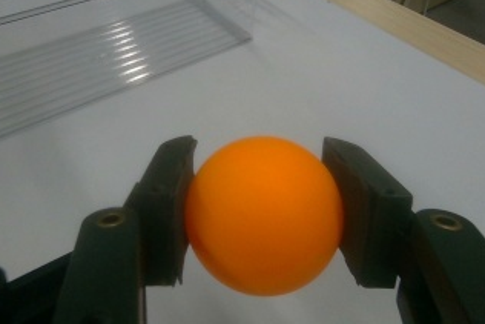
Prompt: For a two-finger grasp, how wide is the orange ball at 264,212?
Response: ~35 mm

